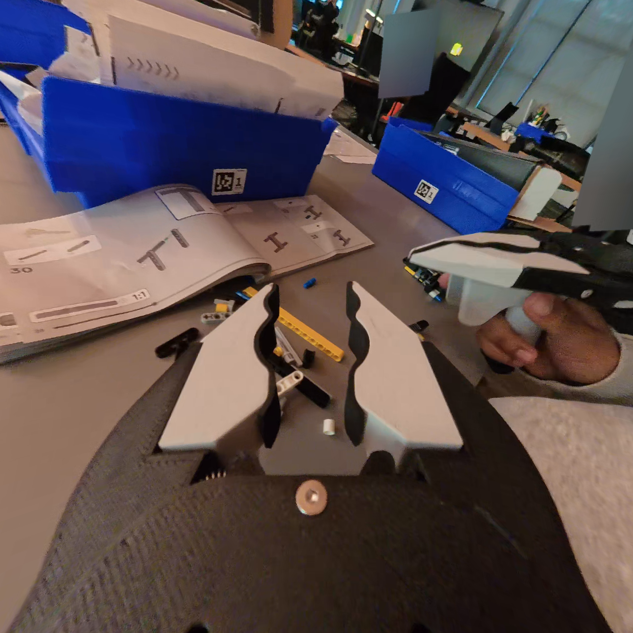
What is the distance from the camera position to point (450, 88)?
2065mm

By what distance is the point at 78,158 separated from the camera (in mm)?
197

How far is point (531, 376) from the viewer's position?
24.6cm

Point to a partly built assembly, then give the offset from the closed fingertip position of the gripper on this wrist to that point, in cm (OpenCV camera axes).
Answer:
[424, 277], offset (14.0, -3.6, 19.0)

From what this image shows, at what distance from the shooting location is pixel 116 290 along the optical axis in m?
0.189

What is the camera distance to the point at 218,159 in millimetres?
266

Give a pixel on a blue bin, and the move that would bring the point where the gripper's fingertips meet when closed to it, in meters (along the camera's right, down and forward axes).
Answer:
[171, 143], offset (-0.125, -0.135, 0.077)

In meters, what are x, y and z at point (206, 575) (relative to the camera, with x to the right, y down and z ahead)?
(-0.017, 0.040, 0.041)

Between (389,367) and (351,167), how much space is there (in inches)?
23.14

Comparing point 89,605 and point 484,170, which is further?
point 484,170

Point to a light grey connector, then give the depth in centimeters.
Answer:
(289, 380), 18.2 centimeters

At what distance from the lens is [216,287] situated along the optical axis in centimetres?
23.0

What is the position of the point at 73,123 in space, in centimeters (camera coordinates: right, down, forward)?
(-16.5, -13.0, 18.0)

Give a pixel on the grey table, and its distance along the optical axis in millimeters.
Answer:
(394, 212), 480 millimeters

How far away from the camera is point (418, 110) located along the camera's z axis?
2122 mm

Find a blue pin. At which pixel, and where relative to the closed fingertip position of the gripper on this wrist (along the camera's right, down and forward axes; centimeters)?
[309,283], offset (-0.7, -1.9, 11.5)

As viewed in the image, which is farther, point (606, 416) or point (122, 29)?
point (606, 416)

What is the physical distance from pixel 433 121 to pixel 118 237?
285.0cm

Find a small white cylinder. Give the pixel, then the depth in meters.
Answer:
(328, 427), 0.175 meters

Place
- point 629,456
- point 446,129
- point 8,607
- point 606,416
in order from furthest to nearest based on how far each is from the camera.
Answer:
point 446,129 → point 606,416 → point 629,456 → point 8,607

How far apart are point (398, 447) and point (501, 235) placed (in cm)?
20.6

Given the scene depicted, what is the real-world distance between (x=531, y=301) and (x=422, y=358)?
0.481 ft

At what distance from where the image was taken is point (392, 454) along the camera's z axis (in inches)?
2.59
